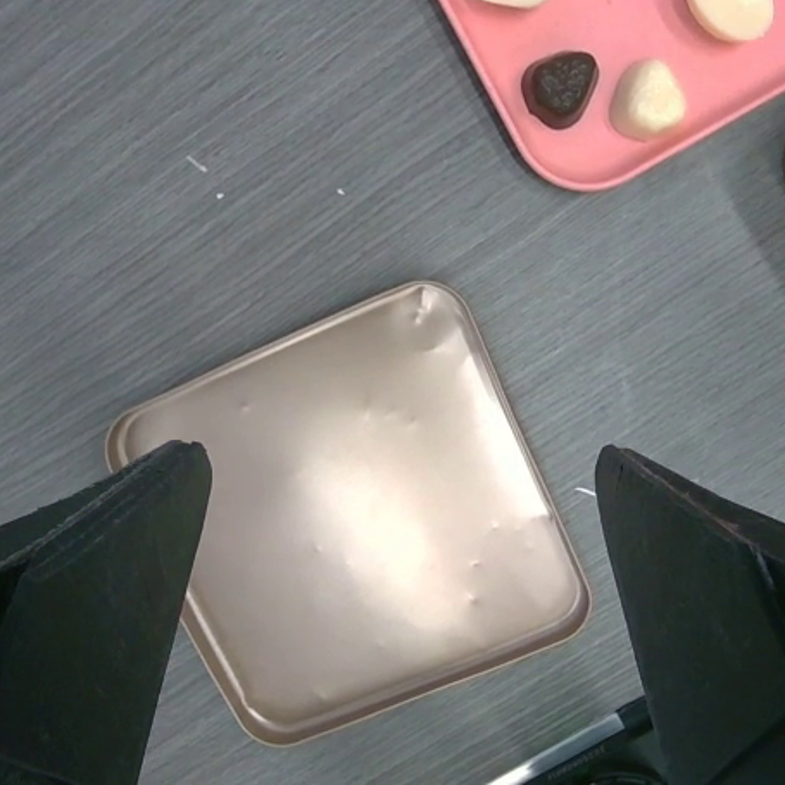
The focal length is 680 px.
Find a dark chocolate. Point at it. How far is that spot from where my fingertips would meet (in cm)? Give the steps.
Where the fingertips would meet: at (400, 457), depth ≈ 14.9 cm
Dark chocolate: at (558, 85), depth ≈ 28.0 cm
Forward = object depth − fingertip depth = 28.0 − 14.9 = 13.1 cm
Right of the fingertips ≈ 6.3 cm
Down from the fingertips ≈ -13.8 cm
Total distance = √(forward² + right² + down²) = √(13.1² + 6.3² + (-13.8)²) = 20.0 cm
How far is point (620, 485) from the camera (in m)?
0.134
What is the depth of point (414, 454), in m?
0.321
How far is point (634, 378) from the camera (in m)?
0.313
